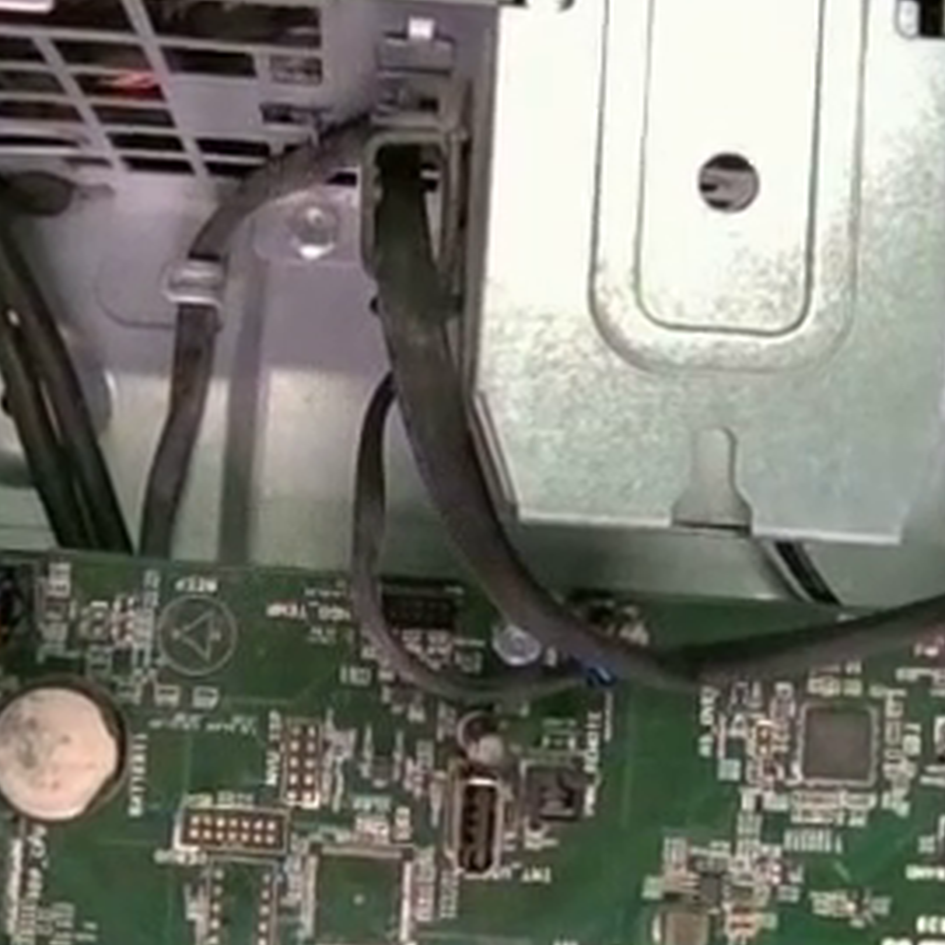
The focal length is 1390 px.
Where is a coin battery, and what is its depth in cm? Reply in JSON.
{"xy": [54, 743], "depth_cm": 21.2}
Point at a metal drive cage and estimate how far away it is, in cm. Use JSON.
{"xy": [722, 127], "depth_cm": 14.1}
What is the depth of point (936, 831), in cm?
22.0
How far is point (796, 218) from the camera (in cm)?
14.1
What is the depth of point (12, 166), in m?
0.228
